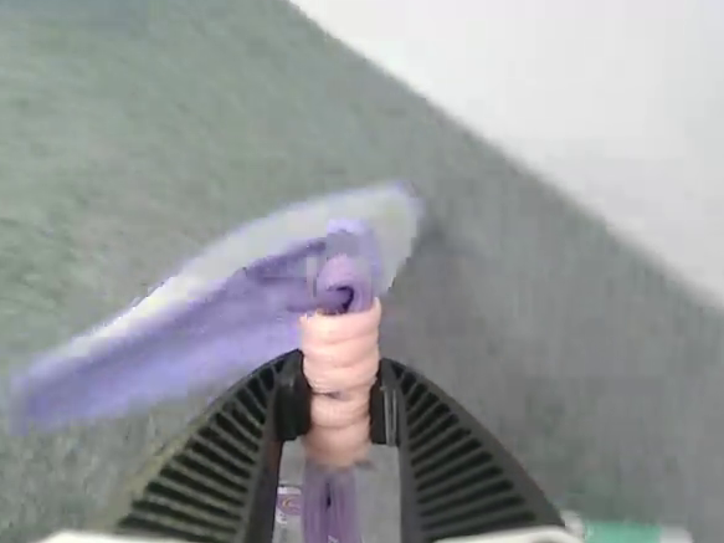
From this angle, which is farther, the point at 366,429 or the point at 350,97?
the point at 350,97

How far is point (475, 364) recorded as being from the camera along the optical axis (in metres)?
0.362

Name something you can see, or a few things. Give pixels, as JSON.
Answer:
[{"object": "pouch", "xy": [206, 316]}]

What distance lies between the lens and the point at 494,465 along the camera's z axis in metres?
0.092

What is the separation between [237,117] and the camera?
16.25 inches

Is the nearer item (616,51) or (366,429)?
(366,429)

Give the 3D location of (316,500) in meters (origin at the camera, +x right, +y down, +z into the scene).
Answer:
(-0.011, 0.053, 0.131)

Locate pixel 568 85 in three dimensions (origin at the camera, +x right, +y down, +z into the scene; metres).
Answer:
(0.133, -0.120, 0.360)

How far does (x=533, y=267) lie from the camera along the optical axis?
40.7cm

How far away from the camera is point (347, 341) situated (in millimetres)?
119

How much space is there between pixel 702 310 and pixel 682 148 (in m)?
0.135

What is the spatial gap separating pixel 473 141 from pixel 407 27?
9.5cm

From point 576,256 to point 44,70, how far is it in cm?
40.4

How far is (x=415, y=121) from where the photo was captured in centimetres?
44.7

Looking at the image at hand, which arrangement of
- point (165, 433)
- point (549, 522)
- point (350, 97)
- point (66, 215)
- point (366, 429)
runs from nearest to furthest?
point (549, 522) → point (366, 429) → point (165, 433) → point (66, 215) → point (350, 97)

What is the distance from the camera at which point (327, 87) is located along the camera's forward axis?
0.443m

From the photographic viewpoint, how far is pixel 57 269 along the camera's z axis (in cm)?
33.5

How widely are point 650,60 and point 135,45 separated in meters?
0.352
